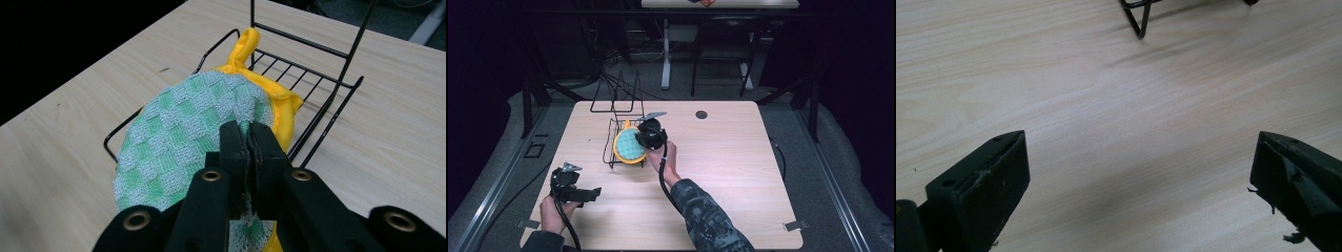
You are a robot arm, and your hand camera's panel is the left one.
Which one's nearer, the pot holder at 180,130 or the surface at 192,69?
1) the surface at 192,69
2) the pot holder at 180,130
2)

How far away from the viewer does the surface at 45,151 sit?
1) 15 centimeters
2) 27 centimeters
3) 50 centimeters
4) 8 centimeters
2)

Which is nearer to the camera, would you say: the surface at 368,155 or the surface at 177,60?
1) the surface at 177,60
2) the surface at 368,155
2)

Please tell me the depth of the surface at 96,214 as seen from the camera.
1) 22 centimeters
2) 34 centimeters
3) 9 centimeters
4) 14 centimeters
1)

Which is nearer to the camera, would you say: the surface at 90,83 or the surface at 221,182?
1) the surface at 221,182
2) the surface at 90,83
1)

